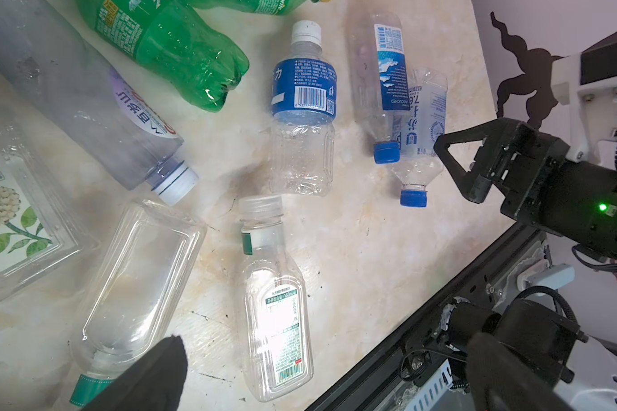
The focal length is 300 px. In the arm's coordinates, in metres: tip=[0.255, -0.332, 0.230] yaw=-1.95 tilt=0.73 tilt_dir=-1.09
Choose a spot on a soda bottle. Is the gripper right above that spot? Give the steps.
Soda bottle: pixel (131, 7)
Spot straight below the gripper: (202, 257)
Error right in the picture ~ -0.060 m
Error up in the picture ~ 0.172 m
Picture right, in the arm's axes = (cos(yaw), sin(yaw)) = (cos(-1.95), sin(-1.95)) = (-0.370, -0.929)
Picture up, in the arm's axes = (-sin(yaw), cos(yaw)) = (0.929, -0.370)
Move = error right * picture right + error up * picture up = -0.060 * (-0.370, -0.929) + 0.172 * (0.929, -0.370) = (0.182, -0.008) m
Target = tip + move = (0.255, -0.332) + (0.182, -0.008) = (0.437, -0.340) m
Length of the move = sqrt(0.182**2 + (-0.008)**2) = 0.182 m
Lined up (within 0.02 m)? 0.182 >= 0.02, so no
